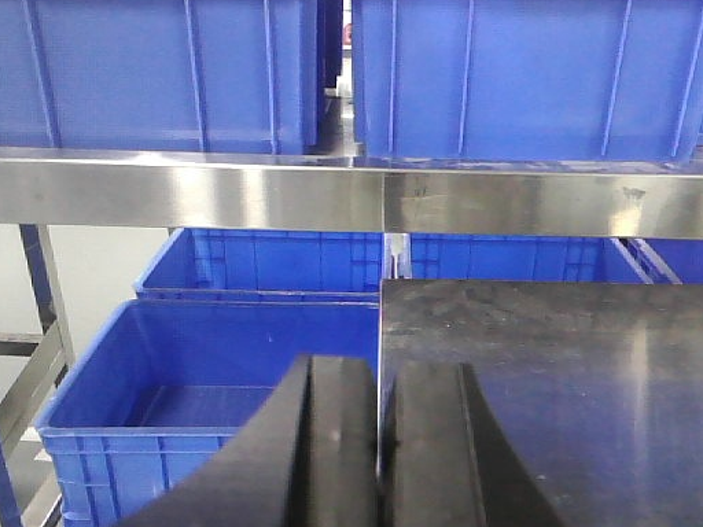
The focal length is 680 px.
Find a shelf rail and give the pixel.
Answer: x=354, y=194
